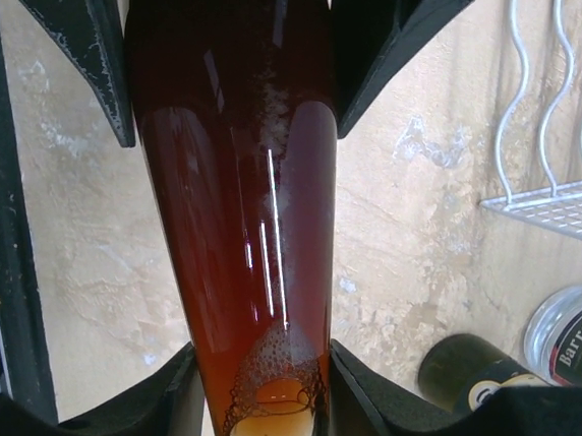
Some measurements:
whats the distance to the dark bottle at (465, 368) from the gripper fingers 25.5cm.
